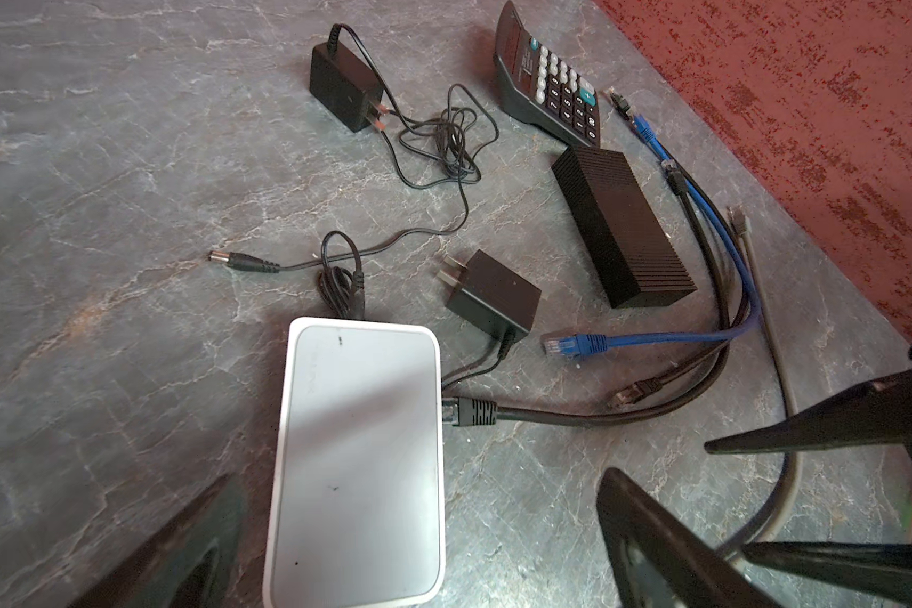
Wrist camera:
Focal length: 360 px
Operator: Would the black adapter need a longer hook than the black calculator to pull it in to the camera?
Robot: no
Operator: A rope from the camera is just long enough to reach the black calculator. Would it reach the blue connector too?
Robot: yes
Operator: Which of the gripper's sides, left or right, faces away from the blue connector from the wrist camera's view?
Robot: left
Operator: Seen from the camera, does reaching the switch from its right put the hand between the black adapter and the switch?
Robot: yes
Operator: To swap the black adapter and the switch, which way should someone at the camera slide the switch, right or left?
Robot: right
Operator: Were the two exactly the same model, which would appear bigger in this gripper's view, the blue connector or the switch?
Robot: the switch
